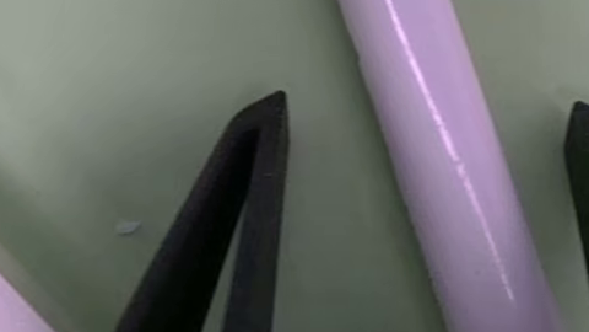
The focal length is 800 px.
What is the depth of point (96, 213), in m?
0.118
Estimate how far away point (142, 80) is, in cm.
11.8
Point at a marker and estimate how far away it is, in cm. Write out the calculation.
Pixel: (417, 70)
Opposite edges: (401, 190), (503, 156)
Size in pixels = sqrt((503 - 401)**2 + (190 - 156)**2) = 108 px
Actual size ~ 1.5 cm
Depth = focal length * actual size / size in pixels = 800 * 1.5 / 108 = 11.1 cm
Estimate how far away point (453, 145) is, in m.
0.112
